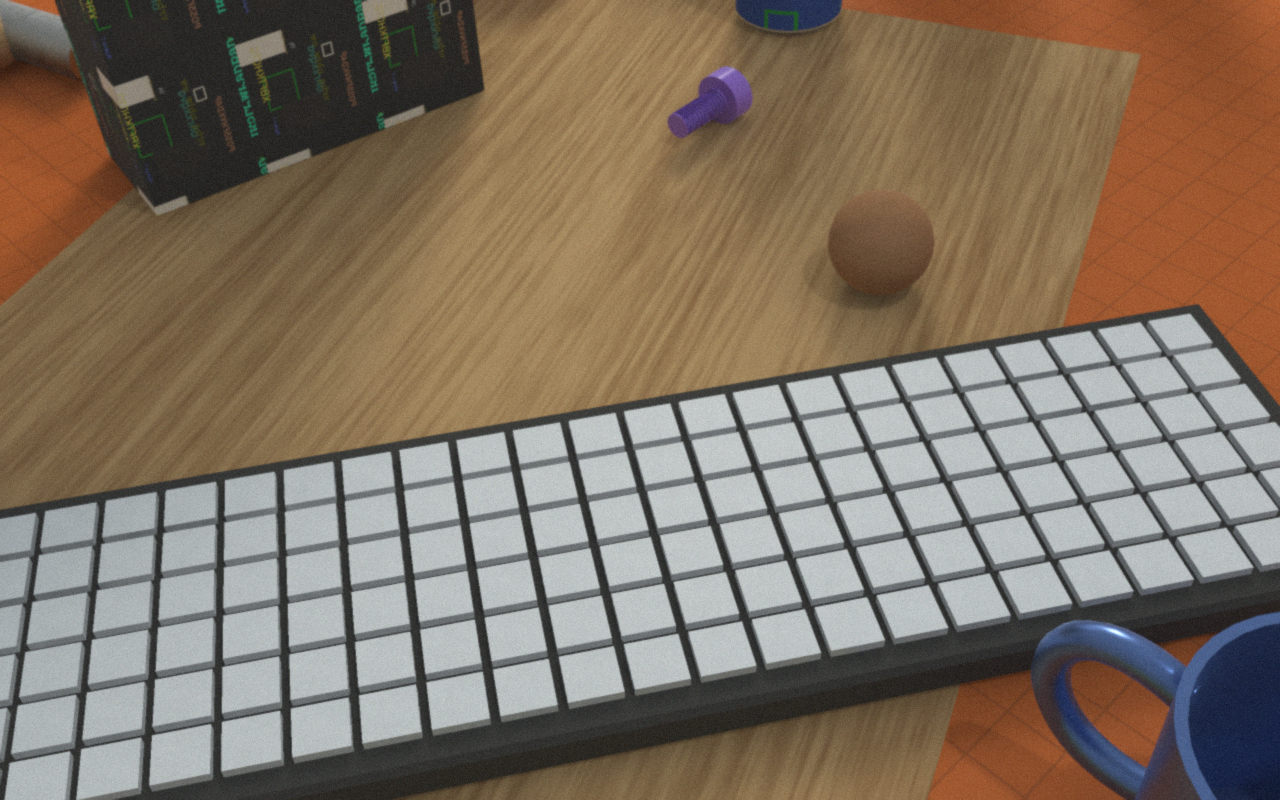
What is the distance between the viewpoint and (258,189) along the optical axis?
0.607 meters

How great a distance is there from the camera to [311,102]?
60.8 centimetres

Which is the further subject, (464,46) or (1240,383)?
(464,46)

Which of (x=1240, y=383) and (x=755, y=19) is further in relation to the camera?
(x=755, y=19)

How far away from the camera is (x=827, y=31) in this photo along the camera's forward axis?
27.09 inches

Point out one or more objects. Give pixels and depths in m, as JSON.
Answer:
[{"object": "bolt", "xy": [713, 102], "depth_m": 0.616}, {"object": "keyboard", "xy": [634, 569], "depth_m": 0.421}]

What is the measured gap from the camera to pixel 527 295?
546 millimetres

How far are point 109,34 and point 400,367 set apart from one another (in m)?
0.175

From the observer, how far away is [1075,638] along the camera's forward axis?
343 millimetres

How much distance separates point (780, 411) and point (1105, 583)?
0.388 ft

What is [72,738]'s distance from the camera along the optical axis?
0.386 metres

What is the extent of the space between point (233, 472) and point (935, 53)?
0.394 metres

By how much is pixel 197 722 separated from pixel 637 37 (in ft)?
1.386

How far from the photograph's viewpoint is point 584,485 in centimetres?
44.8

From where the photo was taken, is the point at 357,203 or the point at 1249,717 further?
the point at 357,203

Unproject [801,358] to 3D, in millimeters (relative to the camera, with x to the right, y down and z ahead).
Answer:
(59, -15, 513)

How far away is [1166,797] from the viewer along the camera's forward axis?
31.1cm

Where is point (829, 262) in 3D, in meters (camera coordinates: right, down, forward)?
(0.075, -0.055, 0.554)
